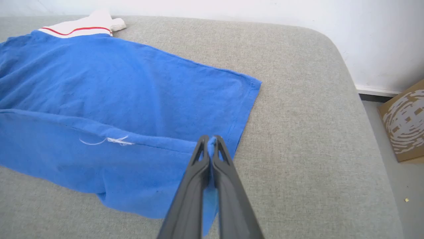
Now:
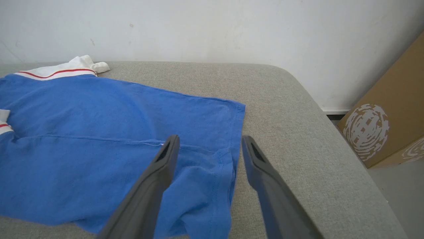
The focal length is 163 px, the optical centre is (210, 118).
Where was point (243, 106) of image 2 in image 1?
[259, 83]
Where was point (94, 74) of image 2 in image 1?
[110, 33]
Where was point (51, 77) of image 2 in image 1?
[70, 34]
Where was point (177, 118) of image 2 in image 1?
[184, 90]
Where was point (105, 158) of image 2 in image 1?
[113, 124]
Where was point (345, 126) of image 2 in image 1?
[388, 112]
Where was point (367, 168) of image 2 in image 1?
[398, 163]
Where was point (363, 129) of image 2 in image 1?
[408, 119]
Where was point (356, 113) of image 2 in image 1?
[406, 99]
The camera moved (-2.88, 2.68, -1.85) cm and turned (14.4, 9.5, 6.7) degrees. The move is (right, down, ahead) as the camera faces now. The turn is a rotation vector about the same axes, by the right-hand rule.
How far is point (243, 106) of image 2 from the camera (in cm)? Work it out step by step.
Same point in image 1: (259, 83)
Lens distortion: small
Without the rotation = (259, 83) rotated by (-14.4, -9.5, -6.7) degrees = (228, 121)
Shift in x = 228 - 243 = -15 px
Pixels from centre = 228 - 210 = 18 px
Depth = (focal length * move right - pixels from centre * move ahead) / shift = (163 * (-2.88) - 18 * (-1.85)) / (-15) = (-469.44 - (-33.3)) / (-15) = -436.14 / (-15) = 29.1 cm
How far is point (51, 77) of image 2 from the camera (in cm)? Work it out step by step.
Same point in image 1: (70, 34)
Lens distortion: too large to triangulate
Depth by eye ≈ 29.5 cm
